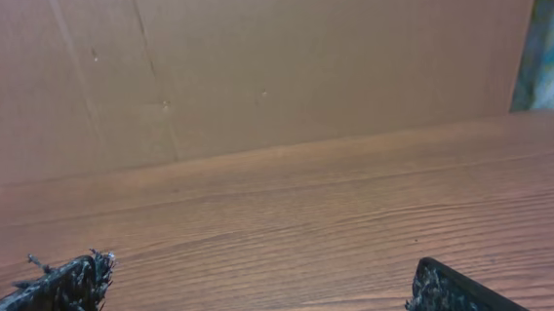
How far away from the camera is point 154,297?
1.072 ft

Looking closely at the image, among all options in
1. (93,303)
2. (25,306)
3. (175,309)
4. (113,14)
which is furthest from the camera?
(113,14)

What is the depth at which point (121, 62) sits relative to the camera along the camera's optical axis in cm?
55.9

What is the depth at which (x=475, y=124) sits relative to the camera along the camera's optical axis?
61.5 centimetres

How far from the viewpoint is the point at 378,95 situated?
61.4 centimetres

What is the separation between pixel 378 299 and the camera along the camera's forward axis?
29.5cm

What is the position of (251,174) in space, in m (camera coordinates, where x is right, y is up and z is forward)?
(-0.046, -0.034, 0.548)

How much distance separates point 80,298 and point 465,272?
0.337m

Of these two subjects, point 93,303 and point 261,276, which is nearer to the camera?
point 93,303

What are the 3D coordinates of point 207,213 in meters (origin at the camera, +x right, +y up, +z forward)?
(-0.102, -0.084, 0.457)

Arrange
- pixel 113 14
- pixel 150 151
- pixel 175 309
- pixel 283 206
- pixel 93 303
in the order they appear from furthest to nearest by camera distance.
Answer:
pixel 150 151 → pixel 113 14 → pixel 283 206 → pixel 175 309 → pixel 93 303

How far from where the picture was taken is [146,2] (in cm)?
52.3

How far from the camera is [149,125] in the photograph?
60.9 centimetres

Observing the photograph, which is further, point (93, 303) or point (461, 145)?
point (461, 145)

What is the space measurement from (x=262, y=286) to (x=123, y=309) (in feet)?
0.481

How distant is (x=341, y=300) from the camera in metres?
0.298

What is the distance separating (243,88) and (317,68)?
0.464 ft

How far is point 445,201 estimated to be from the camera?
41.4 centimetres

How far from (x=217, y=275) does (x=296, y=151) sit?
318 mm

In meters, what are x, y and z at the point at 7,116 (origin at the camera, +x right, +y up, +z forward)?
(-0.524, 0.076, 0.583)

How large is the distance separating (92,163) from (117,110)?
134mm

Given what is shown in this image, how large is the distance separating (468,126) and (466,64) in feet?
0.373

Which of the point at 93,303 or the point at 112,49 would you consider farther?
the point at 112,49
